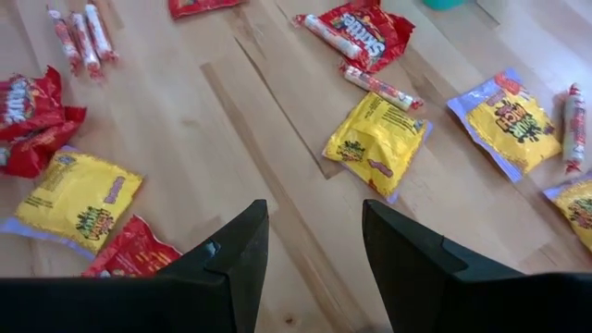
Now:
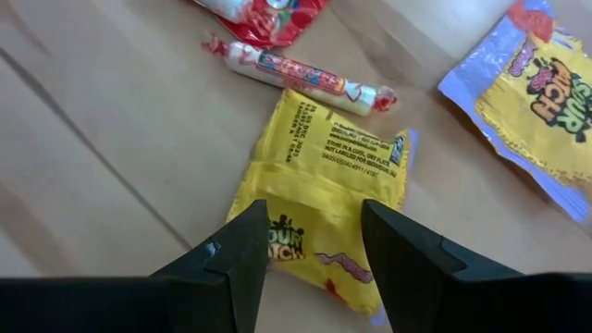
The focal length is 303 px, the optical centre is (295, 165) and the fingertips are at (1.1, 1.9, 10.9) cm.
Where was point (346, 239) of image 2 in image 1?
[384, 154]
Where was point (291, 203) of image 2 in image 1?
[363, 133]
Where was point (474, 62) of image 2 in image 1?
[468, 96]
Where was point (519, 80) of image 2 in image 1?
[491, 108]
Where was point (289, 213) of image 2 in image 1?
[360, 140]
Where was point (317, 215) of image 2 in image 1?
[373, 139]
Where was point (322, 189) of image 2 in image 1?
[378, 130]
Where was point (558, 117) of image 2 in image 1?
[510, 128]
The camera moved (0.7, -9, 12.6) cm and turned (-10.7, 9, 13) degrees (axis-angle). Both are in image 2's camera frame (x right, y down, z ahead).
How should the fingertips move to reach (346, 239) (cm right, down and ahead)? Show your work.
Same point in image 1: (384, 154)
Lens distortion: small
With the camera's turn undone = (384, 154) rotated by (10.7, -9, -13) degrees = (325, 83)
Shift in y = 83 − 239 = -156 px
Pixels from centre = 83 − 165 = -82 px
Depth = (focal length × move down − pixels from centre × move ahead) / shift = (303 × (-9) − (-82) × 12.6) / (-156) = (-2727 − (-1033.2)) / (-156) = -1693.8 / (-156) = 10.9 cm
Right of the camera = (x − centre x) × depth / focal length = (346 − 295) × 10.9 / 303 = 1.8 cm
Down from the camera = (y − centre y) × depth / focal length = (239 − 165) × 10.9 / 303 = 2.7 cm
From the fingertips = (right, down, depth) − fingertips = (1.8, 2.7, 10.9) − (1.1, 1.9, 10.9) = (0.7, 0.8, 0.0) cm
Between the fingers? yes
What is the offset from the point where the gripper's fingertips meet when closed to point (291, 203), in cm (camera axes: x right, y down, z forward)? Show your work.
Same point in image 1: (363, 133)
Lens distortion: small
With the camera's turn undone = (363, 133) rotated by (10.7, -9, -13) degrees = (301, 66)
Shift in y = 66 − 203 = -137 px
Pixels from centre = 66 − 165 = -99 px
Depth = (focal length × move down − pixels from centre × move ahead) / shift = (303 × (-9) − (-99) × 12.6) / (-137) = (-2727 − (-1247.4)) / (-137) = -1479.6 / (-137) = 10.8 cm
Right of the camera = (x − centre x) × depth / focal length = (291 − 295) × 10.8 / 303 = -0.1 cm
Down from the camera = (y − centre y) × depth / focal length = (203 − 165) × 10.8 / 303 = 1.4 cm
From the fingertips = (right, down, depth) − fingertips = (-0.1, 1.4, 10.8) − (1.1, 1.9, 10.9) = (-1.2, -0.5, -0.1) cm
Between the fingers? yes
